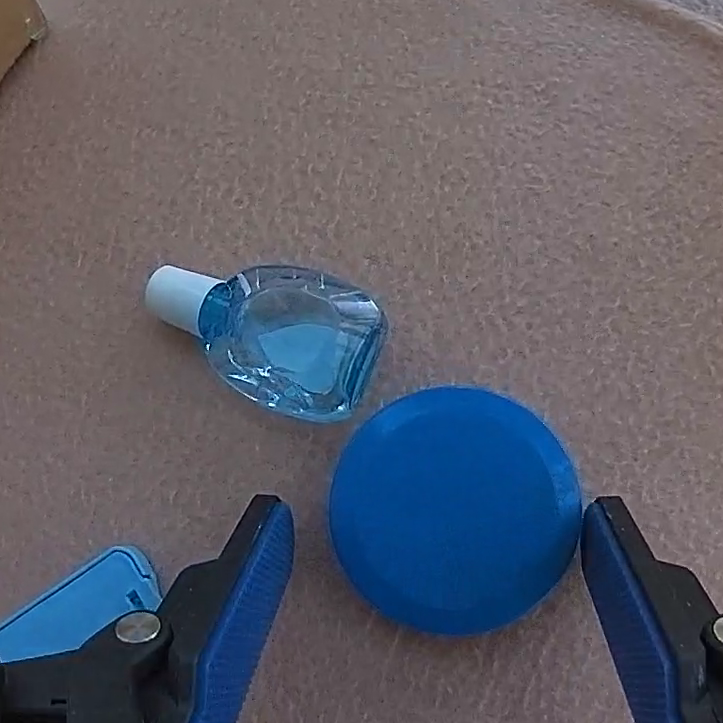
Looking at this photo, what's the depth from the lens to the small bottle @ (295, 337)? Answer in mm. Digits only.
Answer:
124
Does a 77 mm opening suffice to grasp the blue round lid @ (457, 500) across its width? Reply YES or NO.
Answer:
YES
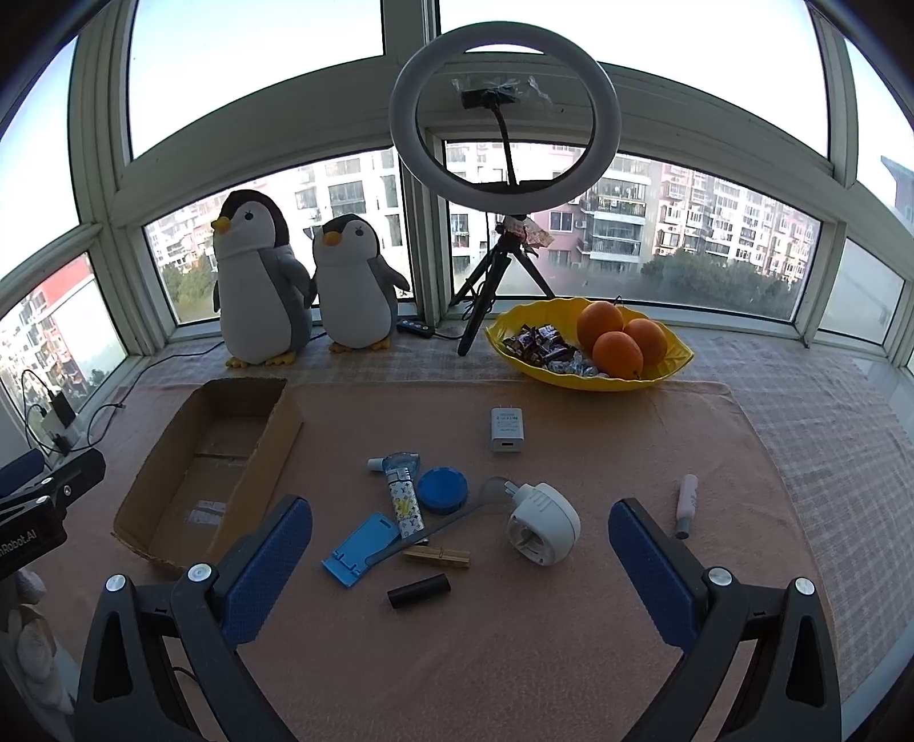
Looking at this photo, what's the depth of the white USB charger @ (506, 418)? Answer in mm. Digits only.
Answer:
389
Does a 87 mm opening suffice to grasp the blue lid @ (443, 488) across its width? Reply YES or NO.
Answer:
YES
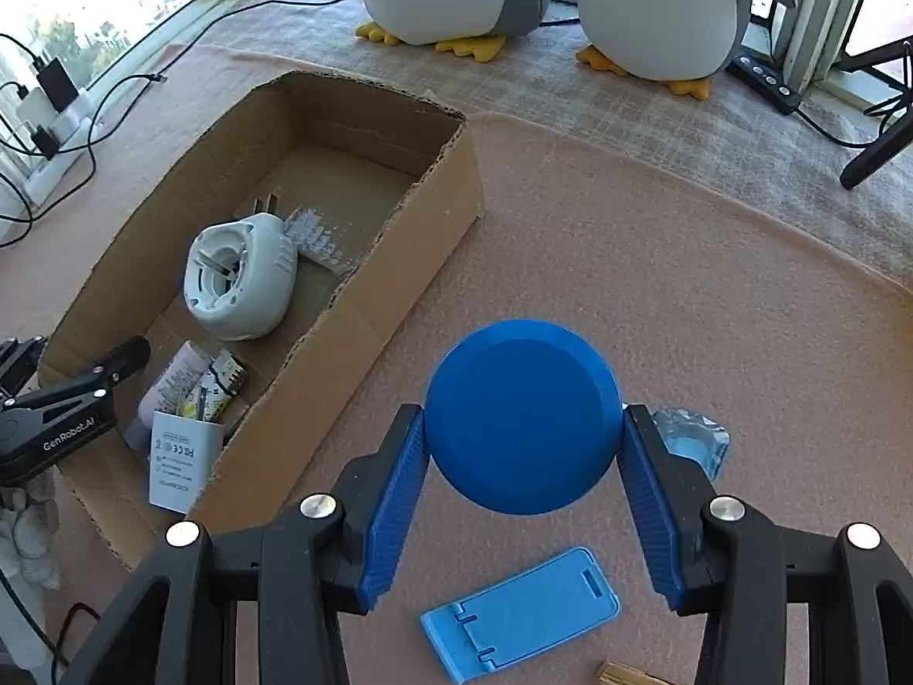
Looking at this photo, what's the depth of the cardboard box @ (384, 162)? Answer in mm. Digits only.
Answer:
284
